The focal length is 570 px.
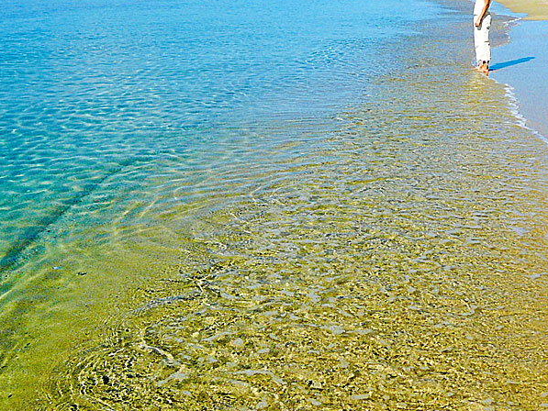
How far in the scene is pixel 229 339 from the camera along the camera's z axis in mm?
3874

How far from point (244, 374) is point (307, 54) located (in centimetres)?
1498

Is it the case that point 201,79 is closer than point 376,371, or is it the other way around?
point 376,371

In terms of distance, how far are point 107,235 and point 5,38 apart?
20.9 m

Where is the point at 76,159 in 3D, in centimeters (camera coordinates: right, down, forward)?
(-279, -66, 817)

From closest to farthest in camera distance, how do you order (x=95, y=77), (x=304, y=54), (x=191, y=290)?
(x=191, y=290), (x=95, y=77), (x=304, y=54)

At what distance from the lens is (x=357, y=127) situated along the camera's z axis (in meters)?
8.83

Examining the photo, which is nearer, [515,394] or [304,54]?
[515,394]

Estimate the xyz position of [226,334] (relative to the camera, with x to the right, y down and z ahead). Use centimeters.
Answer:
(-32, 87, 393)

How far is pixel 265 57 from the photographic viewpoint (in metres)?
17.1

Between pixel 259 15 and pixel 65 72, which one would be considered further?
pixel 259 15

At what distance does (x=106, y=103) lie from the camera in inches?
452

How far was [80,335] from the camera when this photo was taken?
4095 mm

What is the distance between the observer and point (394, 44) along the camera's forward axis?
61.3 feet

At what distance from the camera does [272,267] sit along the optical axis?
15.8ft

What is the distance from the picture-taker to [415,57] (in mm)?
15724

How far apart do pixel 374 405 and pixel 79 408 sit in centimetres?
168

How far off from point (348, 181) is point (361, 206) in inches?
31.3

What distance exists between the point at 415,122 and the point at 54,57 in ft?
43.4

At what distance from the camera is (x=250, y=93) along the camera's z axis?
12.1m

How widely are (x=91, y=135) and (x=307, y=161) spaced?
3.94m

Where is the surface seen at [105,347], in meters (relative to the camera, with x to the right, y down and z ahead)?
(-1.13, 0.95, 3.91)

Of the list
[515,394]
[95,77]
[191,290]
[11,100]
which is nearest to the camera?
[515,394]
